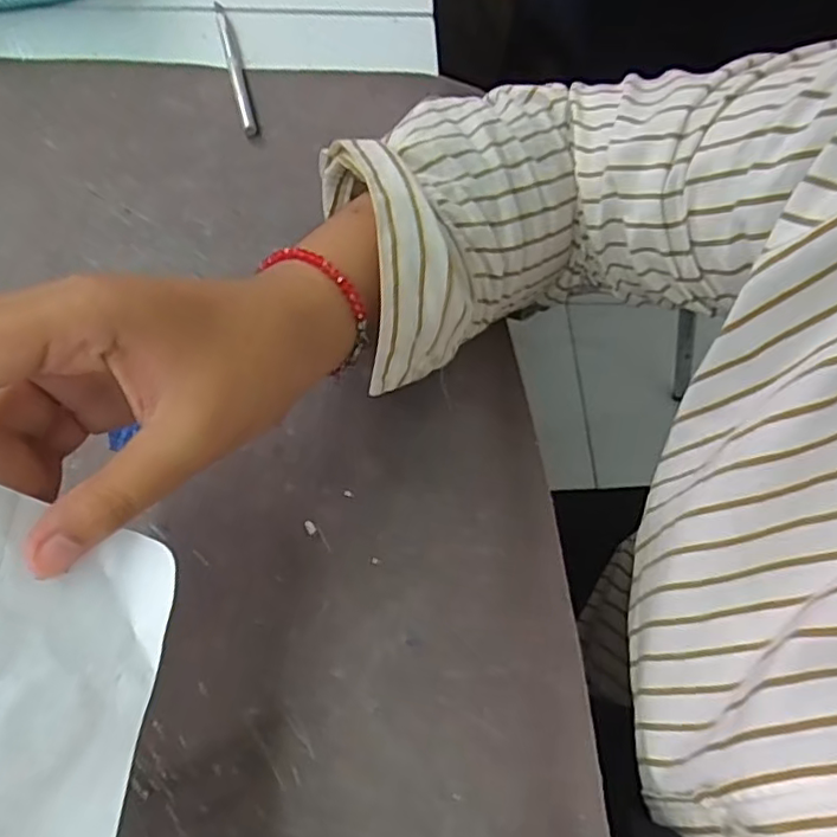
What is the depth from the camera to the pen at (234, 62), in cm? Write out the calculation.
Edge pixels: (219, 3), (253, 139)
Real size across the line of sight ~ 8.8 cm
Size in pixels = sqrt((253 - 219)**2 + (139 - 3)**2) = 140 px
Focal length ~ 680 px
Depth = focal length * real size / size in pixels = 680 * 8.8 / 140 = 42.7 cm
